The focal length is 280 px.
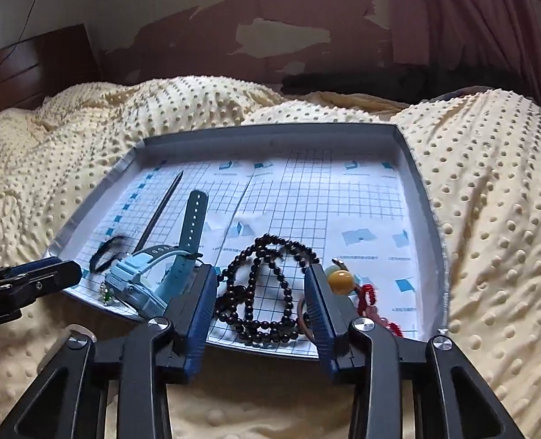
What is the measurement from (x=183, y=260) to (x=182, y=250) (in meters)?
0.011

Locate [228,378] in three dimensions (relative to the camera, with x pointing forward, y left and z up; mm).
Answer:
(150, 25, -100)

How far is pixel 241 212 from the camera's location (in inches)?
10.24

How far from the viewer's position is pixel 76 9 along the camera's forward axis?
855 mm

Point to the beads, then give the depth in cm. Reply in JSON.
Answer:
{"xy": [264, 286], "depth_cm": 19.9}

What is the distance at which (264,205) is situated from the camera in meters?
0.261

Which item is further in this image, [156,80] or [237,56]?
[237,56]

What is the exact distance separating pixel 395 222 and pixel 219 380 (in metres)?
0.184

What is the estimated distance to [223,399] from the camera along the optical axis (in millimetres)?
140

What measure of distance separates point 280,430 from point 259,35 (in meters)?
1.145

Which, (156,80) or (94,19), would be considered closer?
(156,80)

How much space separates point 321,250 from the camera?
0.700ft

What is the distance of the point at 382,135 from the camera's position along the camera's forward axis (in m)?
0.279

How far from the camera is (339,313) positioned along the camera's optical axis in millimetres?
88

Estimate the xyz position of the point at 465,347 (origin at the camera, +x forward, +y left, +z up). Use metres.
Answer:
(0.134, -0.131, -0.087)

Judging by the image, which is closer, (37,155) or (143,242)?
(143,242)

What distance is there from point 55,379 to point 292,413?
127 millimetres

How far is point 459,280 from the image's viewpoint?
17.1 centimetres
